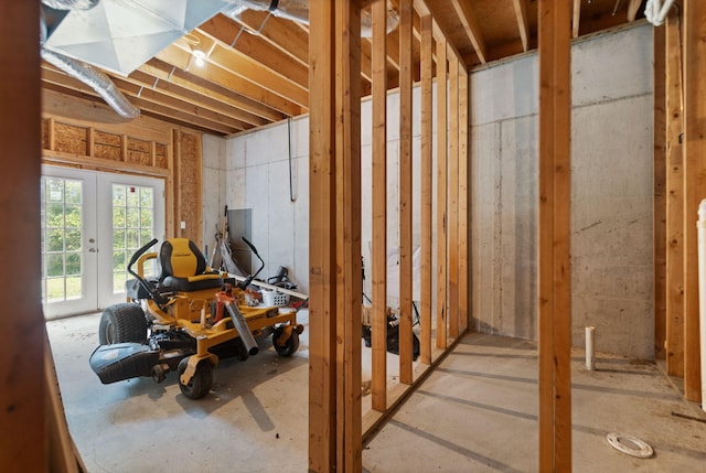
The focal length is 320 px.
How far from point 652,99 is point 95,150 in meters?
6.54

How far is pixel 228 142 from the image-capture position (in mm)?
6094

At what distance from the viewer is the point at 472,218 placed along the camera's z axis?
3555 millimetres

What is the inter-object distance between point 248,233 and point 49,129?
2977 millimetres

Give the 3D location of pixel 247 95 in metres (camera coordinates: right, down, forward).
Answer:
(-1.42, -1.90, 4.26)

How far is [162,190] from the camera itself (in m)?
5.34

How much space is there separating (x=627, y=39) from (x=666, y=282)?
2118 millimetres

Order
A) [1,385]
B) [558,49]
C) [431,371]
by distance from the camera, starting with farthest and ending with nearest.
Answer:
[431,371], [558,49], [1,385]

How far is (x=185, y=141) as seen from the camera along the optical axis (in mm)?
5633

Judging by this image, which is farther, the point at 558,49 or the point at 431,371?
the point at 431,371

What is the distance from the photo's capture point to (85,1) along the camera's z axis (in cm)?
203

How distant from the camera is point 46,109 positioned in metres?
4.15

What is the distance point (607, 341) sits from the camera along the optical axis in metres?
2.91

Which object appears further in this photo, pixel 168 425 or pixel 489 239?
pixel 489 239

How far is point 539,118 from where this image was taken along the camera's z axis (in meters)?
1.12

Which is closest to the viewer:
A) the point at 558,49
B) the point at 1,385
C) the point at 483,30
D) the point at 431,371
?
the point at 1,385

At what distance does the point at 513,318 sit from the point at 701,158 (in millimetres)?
1984

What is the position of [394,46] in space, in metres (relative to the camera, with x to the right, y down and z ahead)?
(0.46, -2.10, 3.49)

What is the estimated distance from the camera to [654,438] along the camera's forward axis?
68.9 inches

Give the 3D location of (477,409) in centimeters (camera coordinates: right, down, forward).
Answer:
(81, 113, 206)

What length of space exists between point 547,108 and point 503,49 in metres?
3.08

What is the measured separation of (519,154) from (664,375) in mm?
2205

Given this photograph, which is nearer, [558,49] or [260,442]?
[558,49]
